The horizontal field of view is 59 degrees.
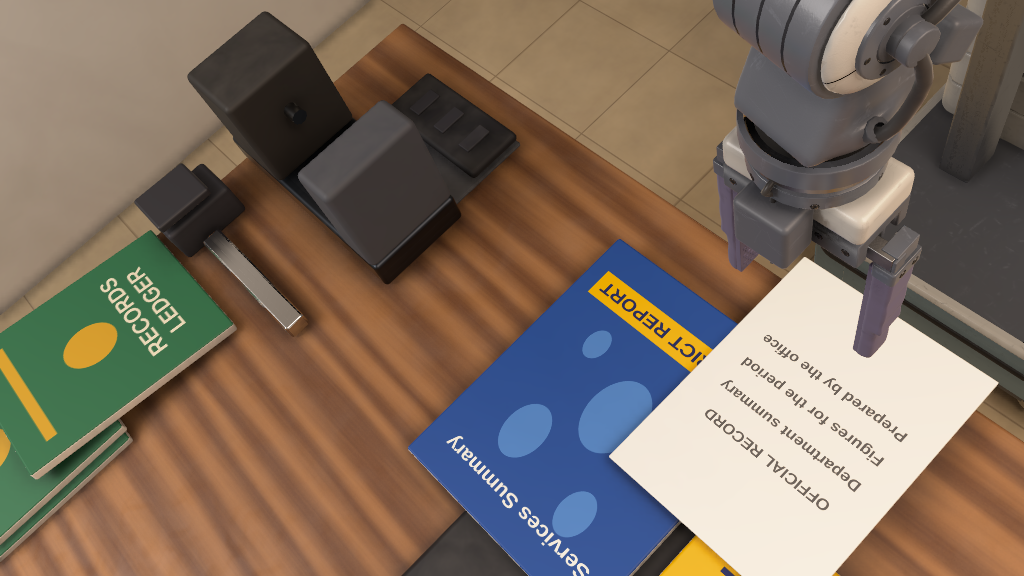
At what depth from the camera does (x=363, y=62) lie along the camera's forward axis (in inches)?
51.13

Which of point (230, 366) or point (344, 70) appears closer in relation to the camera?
point (230, 366)

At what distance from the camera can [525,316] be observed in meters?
1.039

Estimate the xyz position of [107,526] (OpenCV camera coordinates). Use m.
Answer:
(-0.462, 0.272, 1.037)

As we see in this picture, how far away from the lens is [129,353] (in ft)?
3.636

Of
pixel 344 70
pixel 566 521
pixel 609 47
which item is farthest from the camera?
pixel 344 70

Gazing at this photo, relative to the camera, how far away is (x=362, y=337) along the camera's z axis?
3.534 feet

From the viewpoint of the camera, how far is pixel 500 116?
1.190 m

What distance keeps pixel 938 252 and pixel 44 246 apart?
199.4 centimetres

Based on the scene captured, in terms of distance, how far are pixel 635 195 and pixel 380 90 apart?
0.412 metres

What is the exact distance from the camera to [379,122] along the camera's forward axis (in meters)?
0.976

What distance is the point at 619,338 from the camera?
960 mm

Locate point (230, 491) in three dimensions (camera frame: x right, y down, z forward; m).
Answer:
(-0.317, 0.229, 1.021)

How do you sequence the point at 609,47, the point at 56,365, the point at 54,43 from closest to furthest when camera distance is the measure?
the point at 56,365 → the point at 54,43 → the point at 609,47

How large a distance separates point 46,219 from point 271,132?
137.0cm

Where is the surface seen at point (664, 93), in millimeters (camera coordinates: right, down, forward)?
(352, -449, 2096)

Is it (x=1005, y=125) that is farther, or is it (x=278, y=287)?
(x=1005, y=125)

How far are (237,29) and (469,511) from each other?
1.723 meters

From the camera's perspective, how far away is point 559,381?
95.3cm

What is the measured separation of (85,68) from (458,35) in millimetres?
889

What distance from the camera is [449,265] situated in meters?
1.097

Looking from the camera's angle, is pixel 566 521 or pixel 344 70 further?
pixel 344 70

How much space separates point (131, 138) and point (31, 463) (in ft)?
4.490
